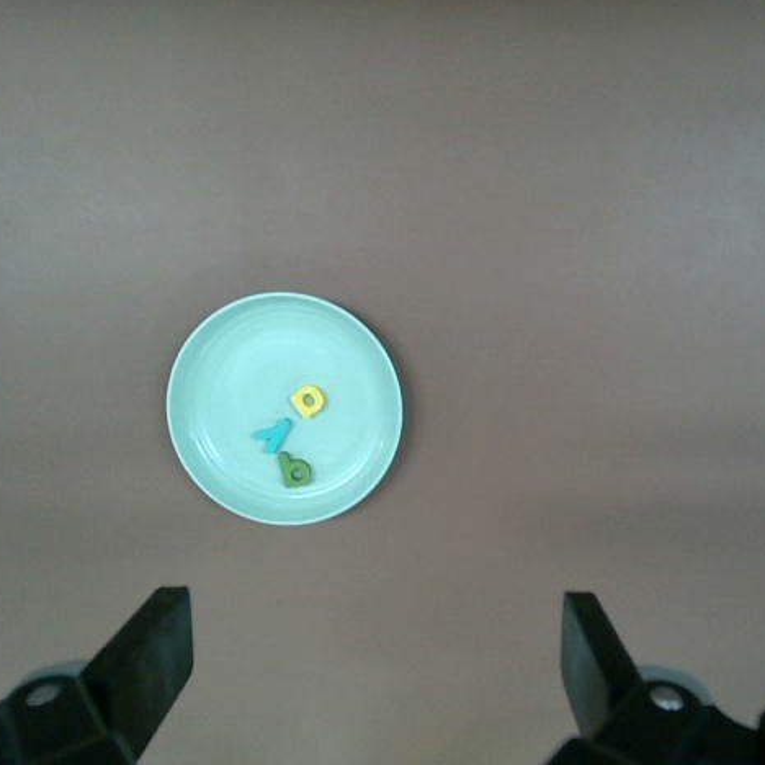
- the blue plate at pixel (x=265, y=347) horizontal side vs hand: left
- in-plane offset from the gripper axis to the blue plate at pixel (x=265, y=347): 4.8 inches to the left, 1.5 inches up
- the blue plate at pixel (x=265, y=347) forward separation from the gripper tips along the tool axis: 15.2 inches
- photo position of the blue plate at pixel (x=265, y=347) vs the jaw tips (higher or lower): higher
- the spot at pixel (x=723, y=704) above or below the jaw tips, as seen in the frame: below
